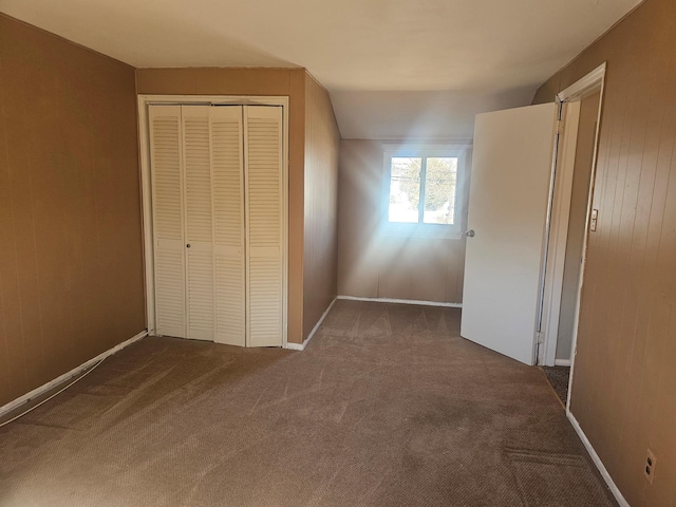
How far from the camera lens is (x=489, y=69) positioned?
3.02 meters

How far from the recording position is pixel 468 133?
4.47m

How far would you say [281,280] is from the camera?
11.1ft

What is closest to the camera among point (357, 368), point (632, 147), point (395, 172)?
point (632, 147)

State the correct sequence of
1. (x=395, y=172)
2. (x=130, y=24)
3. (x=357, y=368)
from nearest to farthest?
1. (x=130, y=24)
2. (x=357, y=368)
3. (x=395, y=172)

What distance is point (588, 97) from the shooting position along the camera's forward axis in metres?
2.88

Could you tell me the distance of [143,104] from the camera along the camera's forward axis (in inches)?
132

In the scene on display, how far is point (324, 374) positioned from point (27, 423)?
1798mm

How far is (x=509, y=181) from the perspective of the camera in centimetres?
330

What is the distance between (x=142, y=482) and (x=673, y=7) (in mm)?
3058

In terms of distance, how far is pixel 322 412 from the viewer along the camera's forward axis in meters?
2.50

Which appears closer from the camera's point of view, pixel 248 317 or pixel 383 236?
pixel 248 317

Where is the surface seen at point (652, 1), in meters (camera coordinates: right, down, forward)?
(1.39, -1.11, 1.80)

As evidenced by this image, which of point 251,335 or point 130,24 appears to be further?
point 251,335

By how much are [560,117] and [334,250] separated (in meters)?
2.63

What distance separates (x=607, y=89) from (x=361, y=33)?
4.56ft

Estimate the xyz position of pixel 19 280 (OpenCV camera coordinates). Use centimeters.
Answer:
(-190, 16, 242)

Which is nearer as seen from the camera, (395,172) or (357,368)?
(357,368)

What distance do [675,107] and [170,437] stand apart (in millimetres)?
2797

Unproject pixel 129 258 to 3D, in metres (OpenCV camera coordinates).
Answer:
(-1.75, 0.04, 3.41)

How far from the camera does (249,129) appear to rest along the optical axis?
10.6ft

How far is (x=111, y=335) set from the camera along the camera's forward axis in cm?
324

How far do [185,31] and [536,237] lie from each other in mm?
2825
